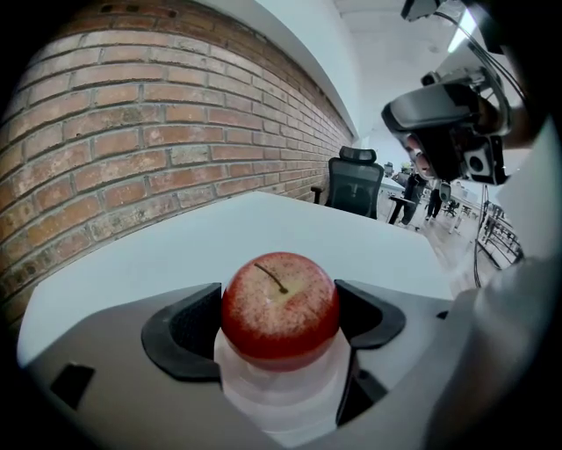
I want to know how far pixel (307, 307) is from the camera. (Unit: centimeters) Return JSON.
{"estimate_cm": 6.4}

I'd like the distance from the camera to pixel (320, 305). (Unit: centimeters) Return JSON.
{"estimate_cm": 6.7}

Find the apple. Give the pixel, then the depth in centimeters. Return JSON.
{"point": [279, 303], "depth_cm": 6.5}

